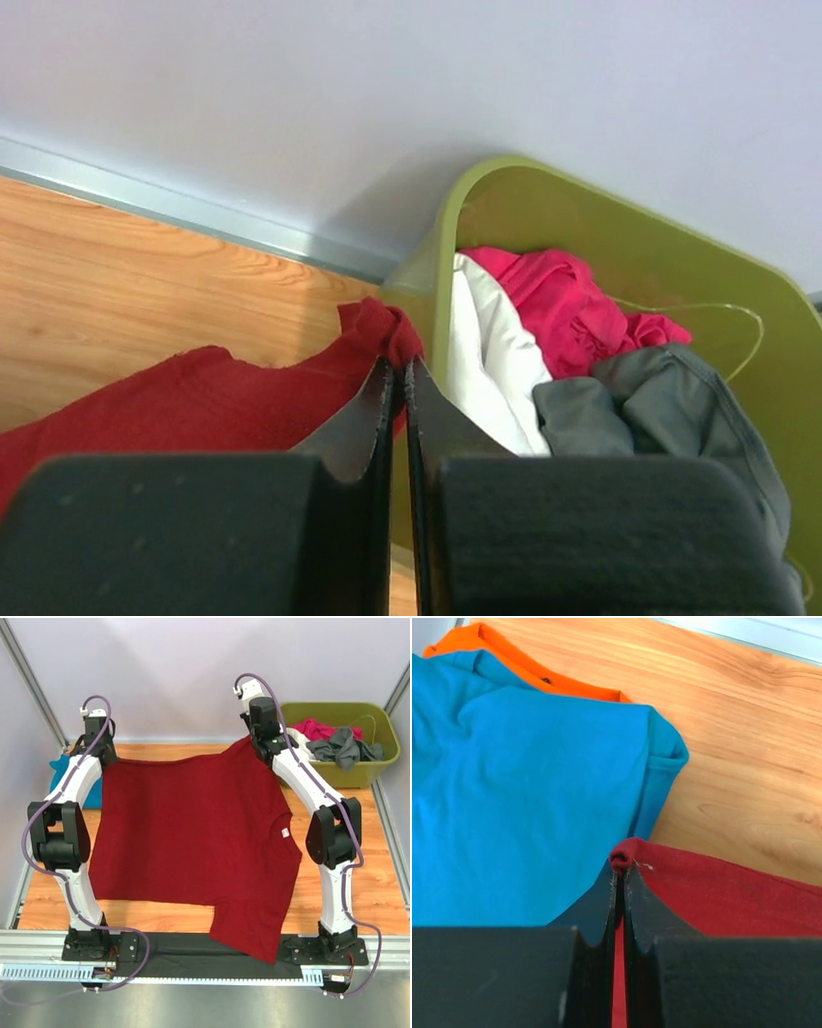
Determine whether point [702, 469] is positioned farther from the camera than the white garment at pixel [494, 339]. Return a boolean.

false

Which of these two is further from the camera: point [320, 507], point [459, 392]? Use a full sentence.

Given point [320, 507] and point [459, 392], the farther one from the lens is point [459, 392].

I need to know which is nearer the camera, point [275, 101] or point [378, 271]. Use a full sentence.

For point [275, 101] versus point [378, 271], closer to the camera is point [275, 101].

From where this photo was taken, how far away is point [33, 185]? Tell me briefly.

The camera is separated from point [33, 185] by 0.336 m.

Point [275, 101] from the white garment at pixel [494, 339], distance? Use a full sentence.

The distance of point [275, 101] from the white garment at pixel [494, 339] is about 0.203 m.

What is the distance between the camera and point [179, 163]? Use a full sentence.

The distance between the camera and point [179, 163] comes out to 0.350 m.

